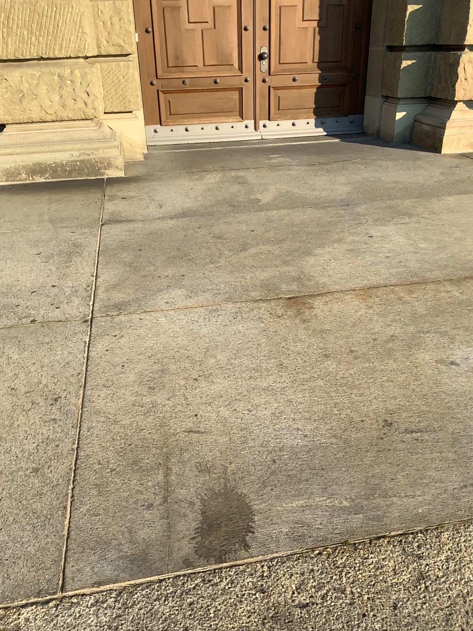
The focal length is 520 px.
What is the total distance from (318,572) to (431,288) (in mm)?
1721

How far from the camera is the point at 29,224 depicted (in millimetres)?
3625

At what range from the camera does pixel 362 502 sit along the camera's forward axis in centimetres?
141

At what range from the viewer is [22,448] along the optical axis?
1639mm

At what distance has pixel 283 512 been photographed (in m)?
1.39

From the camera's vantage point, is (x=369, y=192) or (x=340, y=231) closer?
(x=340, y=231)

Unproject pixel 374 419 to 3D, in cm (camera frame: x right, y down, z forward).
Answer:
(46, 36, 173)

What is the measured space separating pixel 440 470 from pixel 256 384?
2.24 feet

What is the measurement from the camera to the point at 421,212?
146 inches

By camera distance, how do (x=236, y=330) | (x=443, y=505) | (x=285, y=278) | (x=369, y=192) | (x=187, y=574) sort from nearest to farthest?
(x=187, y=574)
(x=443, y=505)
(x=236, y=330)
(x=285, y=278)
(x=369, y=192)

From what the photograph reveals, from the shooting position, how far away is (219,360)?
207 cm

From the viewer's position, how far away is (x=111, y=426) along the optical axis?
172 cm

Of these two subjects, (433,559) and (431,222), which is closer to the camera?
(433,559)

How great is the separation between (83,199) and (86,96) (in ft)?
3.87

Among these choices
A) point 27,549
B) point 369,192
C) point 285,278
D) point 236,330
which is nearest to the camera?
point 27,549

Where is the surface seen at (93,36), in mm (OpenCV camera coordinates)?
(-1214, -2324, 4477)

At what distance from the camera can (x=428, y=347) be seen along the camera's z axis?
2.10 metres

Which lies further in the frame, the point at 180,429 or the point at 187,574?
the point at 180,429

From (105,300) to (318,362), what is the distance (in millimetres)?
1112

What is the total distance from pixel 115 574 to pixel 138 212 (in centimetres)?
290

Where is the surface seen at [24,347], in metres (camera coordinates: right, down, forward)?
(-0.88, 0.16, 2.19)

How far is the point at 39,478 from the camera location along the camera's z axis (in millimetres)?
1524

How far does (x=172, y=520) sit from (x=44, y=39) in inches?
172
